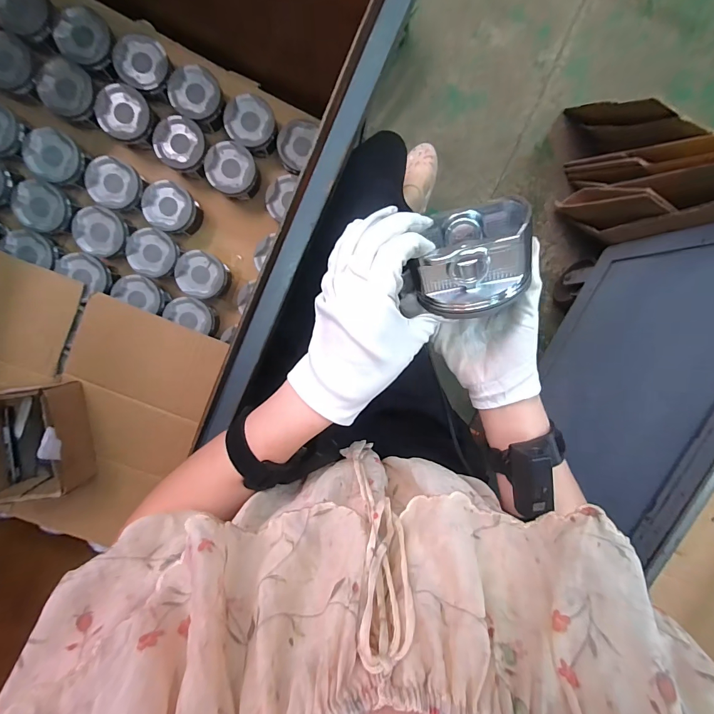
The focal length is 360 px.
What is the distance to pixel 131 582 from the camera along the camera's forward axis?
0.787 ft

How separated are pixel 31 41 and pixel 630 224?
4.024 ft

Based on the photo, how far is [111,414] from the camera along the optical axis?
2.379 ft

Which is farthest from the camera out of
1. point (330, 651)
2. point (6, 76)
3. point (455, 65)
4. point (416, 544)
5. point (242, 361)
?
point (455, 65)

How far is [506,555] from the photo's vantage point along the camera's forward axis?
0.779ft

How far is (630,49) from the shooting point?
3.369 ft

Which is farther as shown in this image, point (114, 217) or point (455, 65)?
point (455, 65)

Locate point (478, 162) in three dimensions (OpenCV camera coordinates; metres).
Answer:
(0.356, -0.571, 1.043)

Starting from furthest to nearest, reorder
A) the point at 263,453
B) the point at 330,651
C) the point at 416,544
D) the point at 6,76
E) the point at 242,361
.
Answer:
the point at 6,76
the point at 242,361
the point at 263,453
the point at 416,544
the point at 330,651

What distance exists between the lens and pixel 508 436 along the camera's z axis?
352 mm

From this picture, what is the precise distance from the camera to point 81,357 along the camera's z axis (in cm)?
70.2

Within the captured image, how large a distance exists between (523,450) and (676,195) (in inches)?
27.56

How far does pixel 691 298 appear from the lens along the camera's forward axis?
63.7 centimetres

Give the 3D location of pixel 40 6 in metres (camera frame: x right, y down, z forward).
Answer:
(-0.546, -0.604, 0.613)

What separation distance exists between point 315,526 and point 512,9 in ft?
4.486

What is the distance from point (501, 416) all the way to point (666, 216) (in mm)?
694

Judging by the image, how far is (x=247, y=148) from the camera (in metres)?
0.665

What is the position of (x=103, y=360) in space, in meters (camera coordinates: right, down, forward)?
(-0.503, 0.007, 0.705)

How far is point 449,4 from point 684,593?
1.549 m

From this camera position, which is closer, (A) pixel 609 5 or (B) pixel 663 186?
(B) pixel 663 186

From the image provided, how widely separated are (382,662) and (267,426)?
16.9 centimetres

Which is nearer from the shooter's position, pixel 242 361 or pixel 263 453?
pixel 263 453

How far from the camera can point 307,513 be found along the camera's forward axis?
250mm
